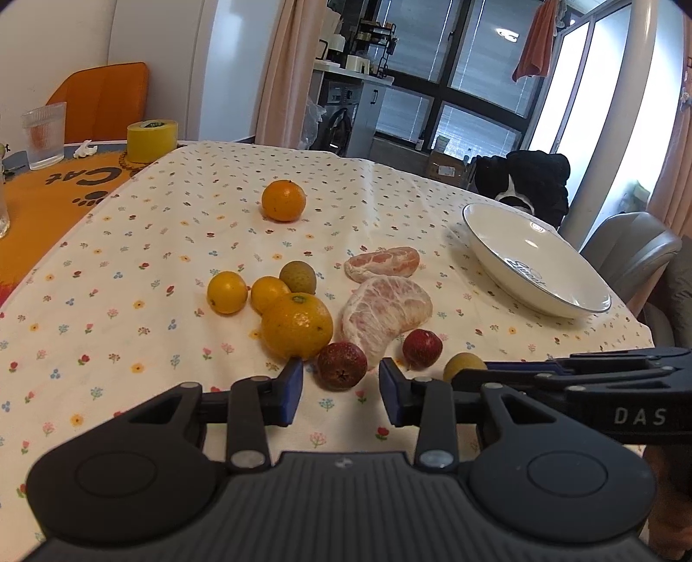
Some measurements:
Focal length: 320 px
nearer of the dark red fruit and the orange chair: The dark red fruit.
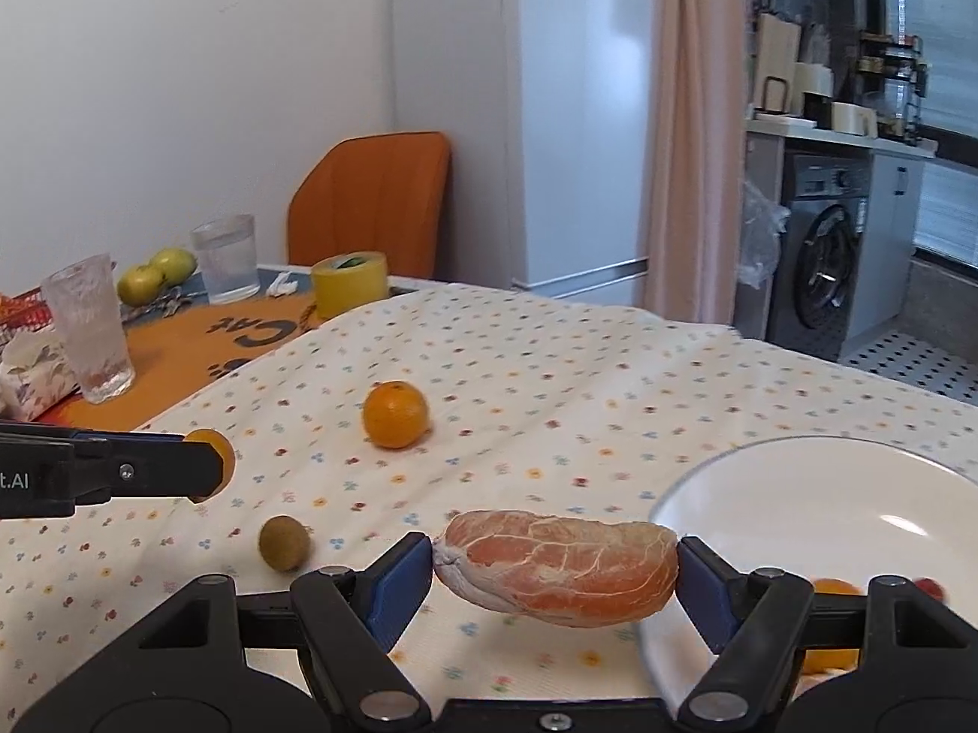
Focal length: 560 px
nearer of the orange mat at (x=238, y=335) and the small brownish-green round fruit: The small brownish-green round fruit.
